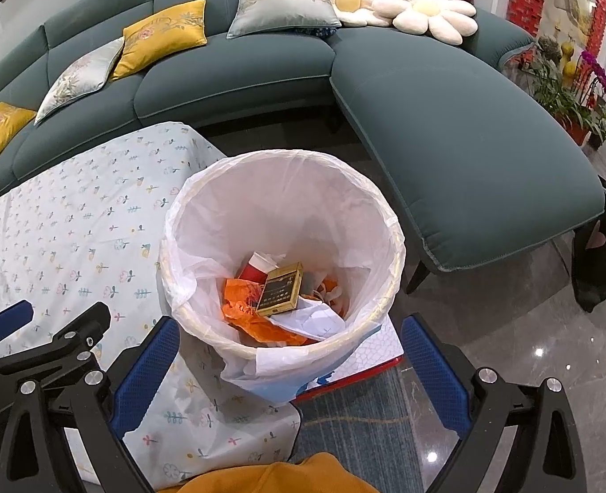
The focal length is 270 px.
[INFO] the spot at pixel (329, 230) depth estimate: 41.2 cm
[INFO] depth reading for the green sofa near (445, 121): 49.1 cm
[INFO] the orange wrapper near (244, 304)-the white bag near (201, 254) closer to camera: the white bag
